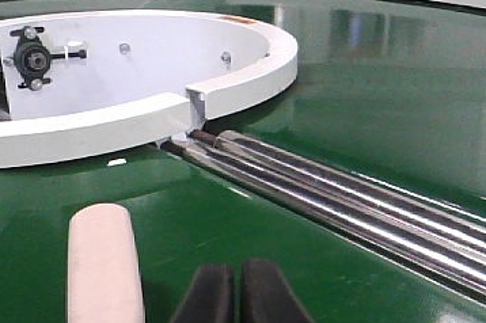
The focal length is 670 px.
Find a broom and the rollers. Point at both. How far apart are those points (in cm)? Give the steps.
Broom: pixel (105, 308), depth ≈ 32.3 cm
Rollers: pixel (448, 234), depth ≈ 49.8 cm
Difference across the image ≈ 22.1 cm
Depth difference = 49.8 - 32.3 = 17.5 cm
Distance = √(difference across the image² + depth difference²) = √(22.1² + 17.5²) = 28.2 cm
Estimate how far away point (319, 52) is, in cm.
104.5
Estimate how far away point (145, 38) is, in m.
1.156
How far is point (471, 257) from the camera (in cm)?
46.7
